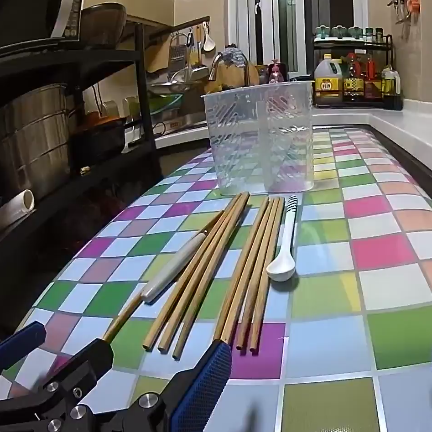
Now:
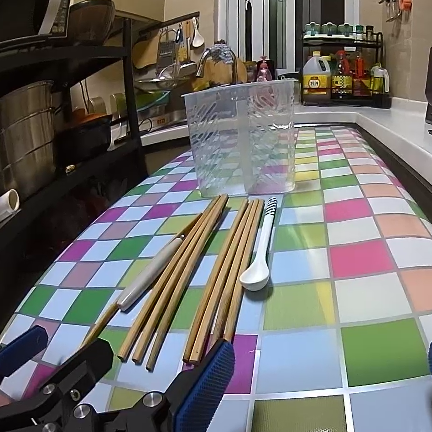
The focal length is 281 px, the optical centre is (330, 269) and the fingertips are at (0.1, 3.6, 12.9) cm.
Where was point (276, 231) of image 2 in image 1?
[298, 226]
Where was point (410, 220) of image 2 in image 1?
[428, 215]
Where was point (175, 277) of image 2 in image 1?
[200, 270]
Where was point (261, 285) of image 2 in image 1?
[287, 275]
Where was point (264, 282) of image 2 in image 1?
[290, 273]
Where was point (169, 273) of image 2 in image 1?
[193, 267]
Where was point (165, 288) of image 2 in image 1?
[190, 280]
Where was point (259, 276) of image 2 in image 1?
[285, 267]
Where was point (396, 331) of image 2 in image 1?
[420, 317]
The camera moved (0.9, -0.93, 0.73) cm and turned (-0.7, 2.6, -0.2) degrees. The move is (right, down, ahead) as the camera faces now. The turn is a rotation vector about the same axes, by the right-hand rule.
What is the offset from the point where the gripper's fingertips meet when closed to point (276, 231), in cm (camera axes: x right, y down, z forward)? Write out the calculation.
Same point in image 1: (298, 226)
Lens distortion: small
With the camera's turn undone = (298, 226) rotated by (0.7, -2.6, 0.2) degrees = (285, 222)
Shift in x = 285 - 276 = 9 px, too small to triangulate
Depth: about 27.9 cm
Right of the camera: about -5.5 cm
Down from the camera: about -3.9 cm
Offset = (right, down, depth) - fingertips = (-5.5, -3.9, 27.9) - (0.1, 3.6, 12.9) = (-5.6, -7.5, 15.0) cm
Would the fingertips close on that exact spot? no
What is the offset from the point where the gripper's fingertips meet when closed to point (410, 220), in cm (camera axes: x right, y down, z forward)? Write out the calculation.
Same point in image 1: (428, 215)
Lens distortion: small
With the camera's turn undone = (428, 215) rotated by (0.7, -2.6, 0.2) degrees = (414, 213)
Shift in y = 213 - 220 = -7 px, too small to triangulate
Depth: about 28.1 cm
Right of the camera: about 8.3 cm
Down from the camera: about -5.1 cm
Offset = (right, down, depth) - fingertips = (8.3, -5.1, 28.1) - (0.1, 3.6, 12.9) = (8.2, -8.7, 15.2) cm
Would the fingertips close on that exact spot? no
